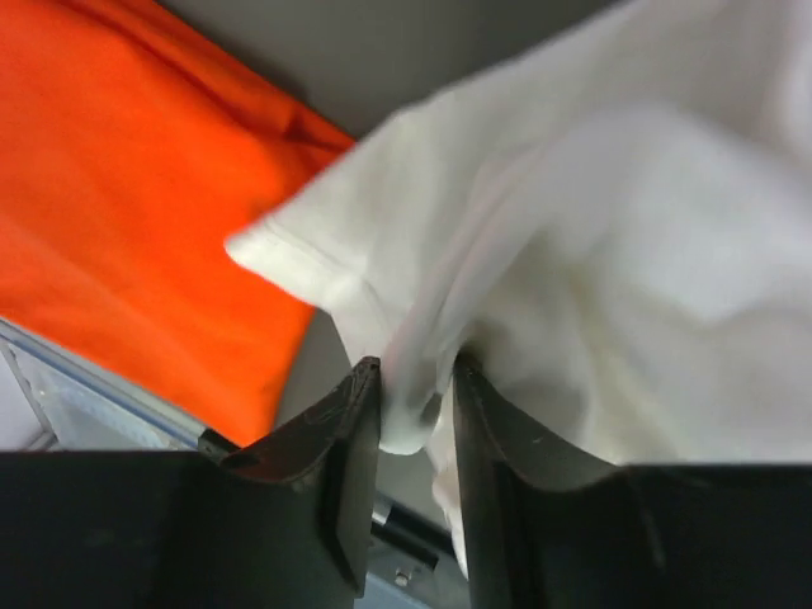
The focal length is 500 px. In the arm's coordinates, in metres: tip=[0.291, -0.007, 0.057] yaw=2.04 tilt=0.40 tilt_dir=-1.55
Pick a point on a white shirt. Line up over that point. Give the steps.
White shirt: at (609, 254)
Spot straight below the gripper: (415, 369)
Error right in the image ≈ 0.046 m
Error up in the image ≈ 0.035 m
Image right, in the arm's axes = (cos(yaw), sin(yaw)) = (cos(2.04), sin(2.04)) = (-0.452, 0.892)
Image up, in the arm's axes = (-sin(yaw), cos(yaw)) = (-0.892, -0.452)
Move = error right · image right + error up · image up = 0.046 · (-0.452, 0.892) + 0.035 · (-0.892, -0.452) = (-0.052, 0.025) m
New position = tip + move = (0.291, -0.007) + (-0.052, 0.025) = (0.239, 0.018) m
Distance to move = √((-0.052)² + 0.025²) = 0.058 m
Lined up to begin with (within 0.02 m)? 0.058 ≥ 0.02, so no
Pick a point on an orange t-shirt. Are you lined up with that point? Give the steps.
Orange t-shirt: at (127, 190)
Spot straight below the gripper: (415, 369)
Error right in the image ≈ -0.126 m
Error up in the image ≈ 0.027 m
Image right, in the arm's axes = (cos(yaw), sin(yaw)) = (cos(2.04), sin(2.04)) = (-0.452, 0.892)
Image up, in the arm's axes = (-sin(yaw), cos(yaw)) = (-0.892, -0.452)
Move = error right · image right + error up · image up = -0.126 · (-0.452, 0.892) + 0.027 · (-0.892, -0.452) = (0.033, -0.125) m
New position = tip + move = (0.291, -0.007) + (0.033, -0.125) = (0.324, -0.132) m
Distance to move = √(0.033² + (-0.125)²) = 0.129 m
Lined up (within 0.02 m)? 0.129 ≥ 0.02, so no
